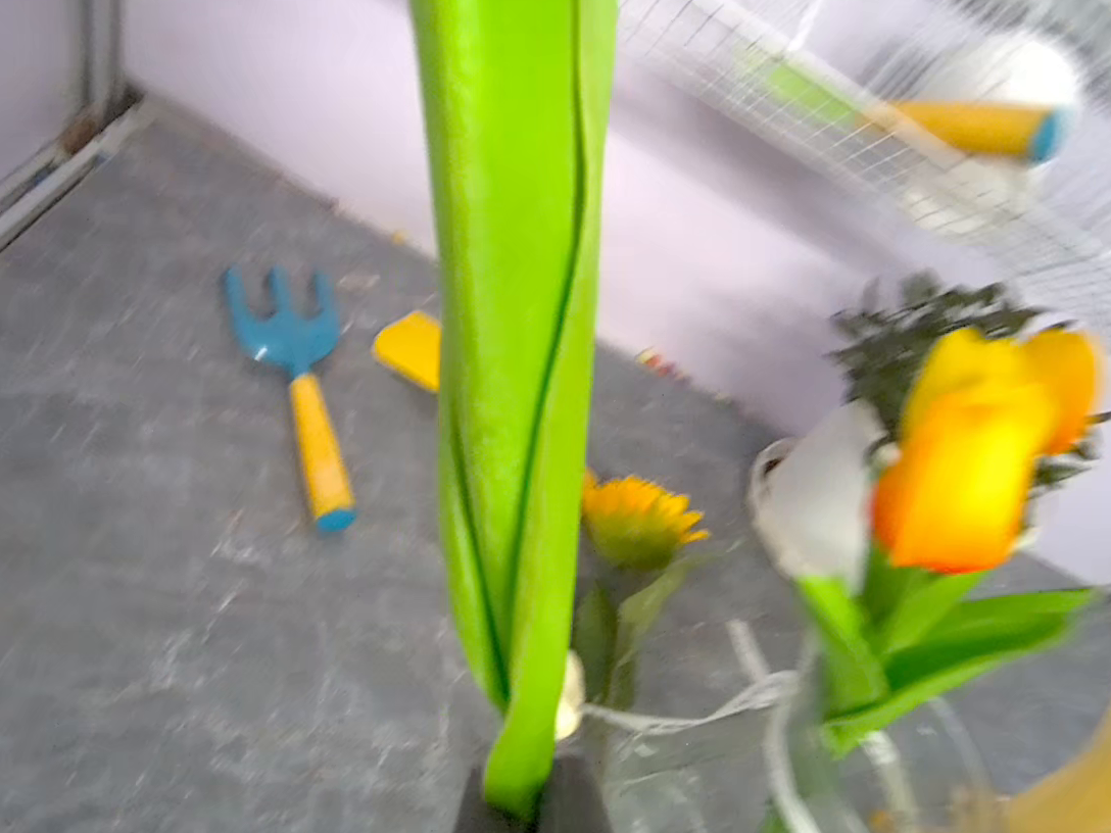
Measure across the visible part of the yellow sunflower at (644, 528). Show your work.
Physical size: about 6.0 cm
Opposite edges: (642, 571), (648, 481)
Size in the image = sqrt((648 - 642)^2 + (571 - 481)^2) = 90 px
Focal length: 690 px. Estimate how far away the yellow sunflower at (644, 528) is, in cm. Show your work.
Distance from the camera = focal length * physical size / size in the image = 690 * 6.0 / 90 = 46.0 cm
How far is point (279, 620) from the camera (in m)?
0.384
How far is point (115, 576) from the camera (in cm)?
36.2
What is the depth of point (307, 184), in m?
0.629
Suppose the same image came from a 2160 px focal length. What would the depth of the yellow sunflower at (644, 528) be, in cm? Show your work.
Distance from the camera = focal length * physical size / size in the image = 2160 * 6.0 / 90 = 144.0 cm
